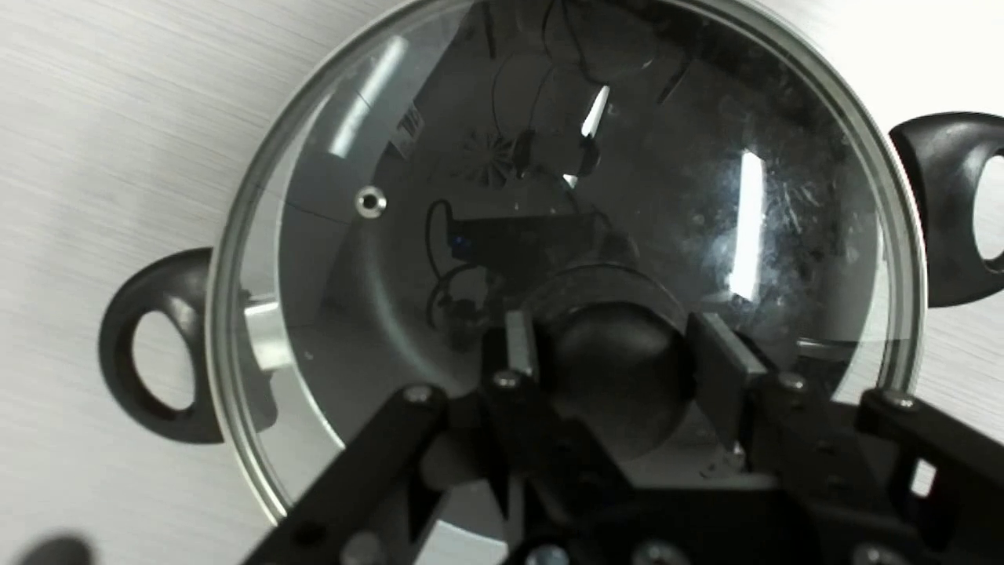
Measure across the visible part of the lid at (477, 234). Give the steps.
Actual size ≈ 24.6 cm
Edges: (213, 288), (888, 150)
Apparent size = √((888 - 213)² + (288 - 150)²) = 689 px
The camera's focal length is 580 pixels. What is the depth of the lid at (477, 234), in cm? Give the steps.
Depth = focal length × actual size / apparent size = 580 × 24.6 / 689 = 20.7 cm
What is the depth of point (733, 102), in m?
0.208
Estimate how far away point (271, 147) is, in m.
0.204
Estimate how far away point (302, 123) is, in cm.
20.5
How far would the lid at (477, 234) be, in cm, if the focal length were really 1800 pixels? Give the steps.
Depth = focal length × actual size / apparent size = 1800 × 24.6 / 689 = 64.3 cm
